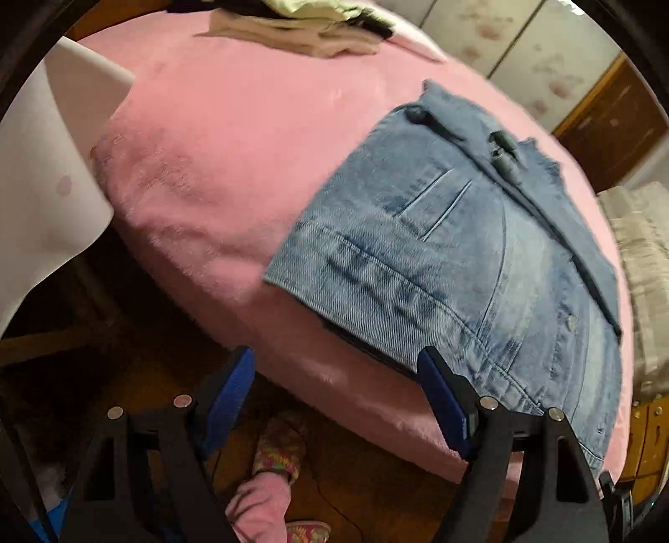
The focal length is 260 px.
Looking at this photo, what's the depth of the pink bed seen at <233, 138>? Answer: Approximately 18.6 centimeters
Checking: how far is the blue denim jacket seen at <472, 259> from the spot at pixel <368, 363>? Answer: Approximately 11.2 centimeters
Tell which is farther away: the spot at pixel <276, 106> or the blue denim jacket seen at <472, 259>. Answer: The spot at pixel <276, 106>
